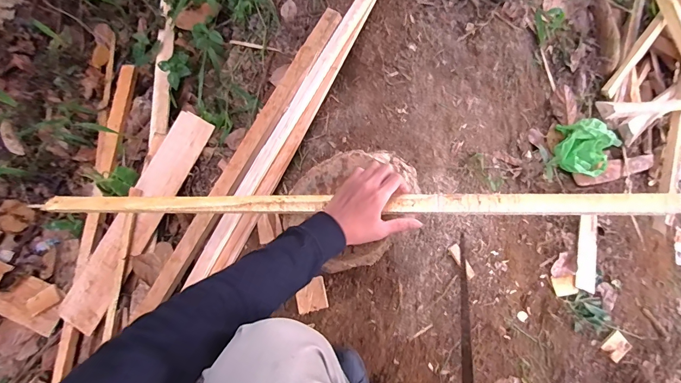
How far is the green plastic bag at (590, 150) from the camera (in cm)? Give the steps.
Edges: (555, 145), (621, 145)
Actual size ≈ 16.6 cm
Apparent size = 621 − 555 = 66 px
Focal length ≈ 370 px
Distance from the camera = focal length × actual size / apparent size = 370 × 16.6 / 66 = 93.1 cm
